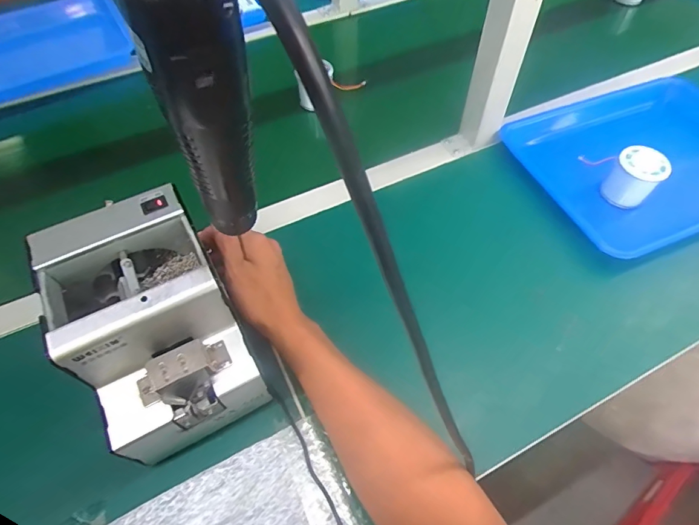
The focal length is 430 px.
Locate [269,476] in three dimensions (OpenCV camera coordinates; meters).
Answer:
(-0.072, 0.192, 0.383)

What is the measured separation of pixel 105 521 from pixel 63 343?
0.17 meters

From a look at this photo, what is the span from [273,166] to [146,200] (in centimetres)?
18.1

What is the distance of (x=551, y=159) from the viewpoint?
60.1 centimetres

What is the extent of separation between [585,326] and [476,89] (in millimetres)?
322

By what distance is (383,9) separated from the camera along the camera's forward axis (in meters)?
0.90

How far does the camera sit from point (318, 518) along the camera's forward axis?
0.36 m

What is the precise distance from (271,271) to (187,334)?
0.346 ft

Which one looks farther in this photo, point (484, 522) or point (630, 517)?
point (630, 517)

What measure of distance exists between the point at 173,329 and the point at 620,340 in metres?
0.45

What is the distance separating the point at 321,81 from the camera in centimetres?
10.2

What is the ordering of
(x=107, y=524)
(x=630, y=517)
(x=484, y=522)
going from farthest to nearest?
(x=630, y=517) > (x=107, y=524) > (x=484, y=522)

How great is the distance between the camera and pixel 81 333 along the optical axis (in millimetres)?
307

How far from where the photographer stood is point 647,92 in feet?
2.23

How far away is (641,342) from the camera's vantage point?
1.491ft

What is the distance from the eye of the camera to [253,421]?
0.41 meters

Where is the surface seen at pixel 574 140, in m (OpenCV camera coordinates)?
(0.328, -0.178, 0.624)

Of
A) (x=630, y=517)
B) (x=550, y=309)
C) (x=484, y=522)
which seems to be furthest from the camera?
(x=630, y=517)

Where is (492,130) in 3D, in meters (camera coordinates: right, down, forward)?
(0.200, -0.185, 0.598)

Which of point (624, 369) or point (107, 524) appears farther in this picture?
point (624, 369)

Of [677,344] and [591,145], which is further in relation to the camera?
[591,145]

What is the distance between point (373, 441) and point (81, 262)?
280 millimetres

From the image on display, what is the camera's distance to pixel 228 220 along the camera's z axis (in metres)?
0.29
